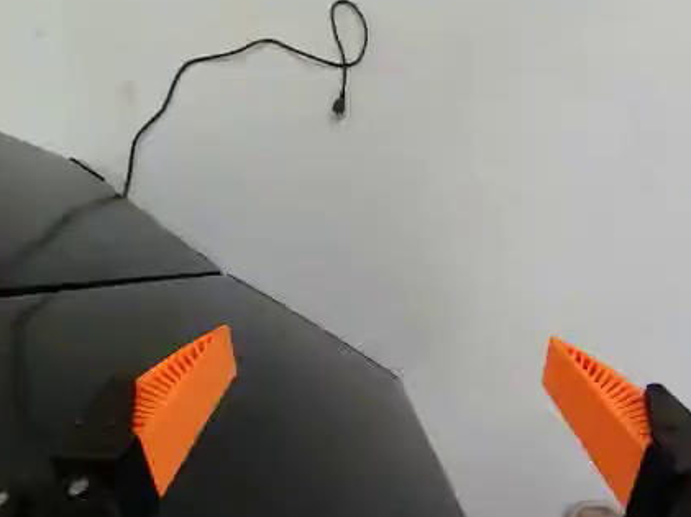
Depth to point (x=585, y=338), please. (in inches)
The camera is 37.5in from point (x=585, y=338).
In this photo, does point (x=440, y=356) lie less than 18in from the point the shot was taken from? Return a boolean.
False
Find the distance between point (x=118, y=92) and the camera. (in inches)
Estimated at 37.4in.
